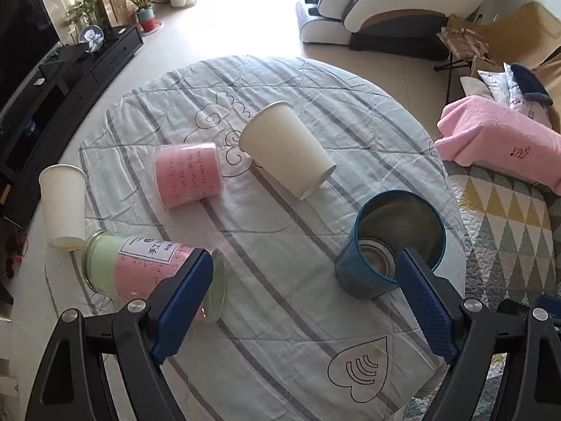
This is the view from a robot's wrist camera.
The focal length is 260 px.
<question>To push the pink cup at (x=186, y=170) toward the white paper cup at (x=274, y=137), should I put my hand on the right or left side of the pink cup at (x=186, y=170), as seen from the camera?</question>
<answer>Left</answer>
<question>Suppose a half-photo thumbnail must exclude the pink cup at (x=186, y=170). Which half, right or left, should it show?</question>
<answer>Right</answer>
